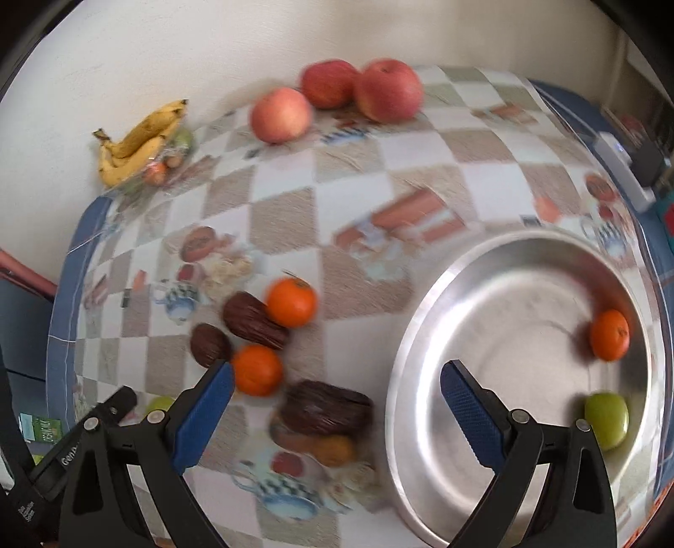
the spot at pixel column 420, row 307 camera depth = 13.4 cm
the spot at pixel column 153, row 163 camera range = 26.1 cm
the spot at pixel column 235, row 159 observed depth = 26.6 cm
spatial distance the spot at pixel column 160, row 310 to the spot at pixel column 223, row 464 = 16.0 cm
